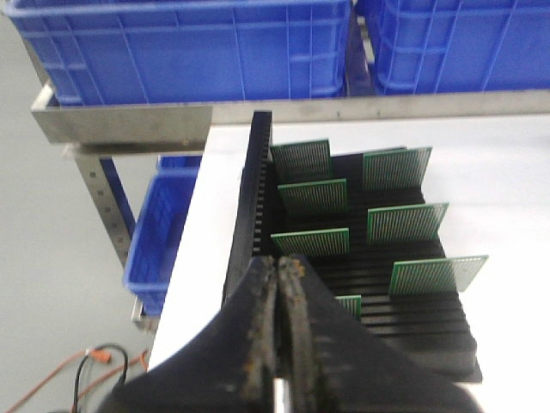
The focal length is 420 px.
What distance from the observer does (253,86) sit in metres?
0.593

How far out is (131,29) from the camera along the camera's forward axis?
0.525m

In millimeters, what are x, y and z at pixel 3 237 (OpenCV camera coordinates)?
(-962, 178, 1500)

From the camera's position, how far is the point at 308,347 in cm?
7.9

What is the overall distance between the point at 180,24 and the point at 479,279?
43.7 centimetres

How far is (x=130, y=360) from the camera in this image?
3.677ft

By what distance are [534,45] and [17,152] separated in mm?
2025

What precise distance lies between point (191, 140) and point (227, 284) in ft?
1.292

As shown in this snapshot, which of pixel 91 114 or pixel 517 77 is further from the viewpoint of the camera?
pixel 91 114

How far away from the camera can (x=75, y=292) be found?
1305mm

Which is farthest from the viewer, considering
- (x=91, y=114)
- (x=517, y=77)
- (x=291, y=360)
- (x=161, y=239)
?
(x=161, y=239)

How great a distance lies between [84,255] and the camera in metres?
1.422

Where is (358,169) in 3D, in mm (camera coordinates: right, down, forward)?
(95, -21, 479)

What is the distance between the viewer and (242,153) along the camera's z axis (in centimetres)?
56.5

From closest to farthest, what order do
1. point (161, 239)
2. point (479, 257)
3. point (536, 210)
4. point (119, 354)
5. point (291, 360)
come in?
point (291, 360) → point (479, 257) → point (536, 210) → point (161, 239) → point (119, 354)

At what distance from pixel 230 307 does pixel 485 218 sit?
429mm

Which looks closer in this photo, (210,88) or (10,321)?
(210,88)

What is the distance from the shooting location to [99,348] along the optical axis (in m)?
1.154

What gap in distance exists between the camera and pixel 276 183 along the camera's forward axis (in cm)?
43.0

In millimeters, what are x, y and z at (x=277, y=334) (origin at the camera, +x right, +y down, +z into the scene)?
(0, 37, 106)

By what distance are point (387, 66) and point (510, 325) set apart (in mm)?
360

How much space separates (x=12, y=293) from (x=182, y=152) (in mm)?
996

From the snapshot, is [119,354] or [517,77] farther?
[119,354]
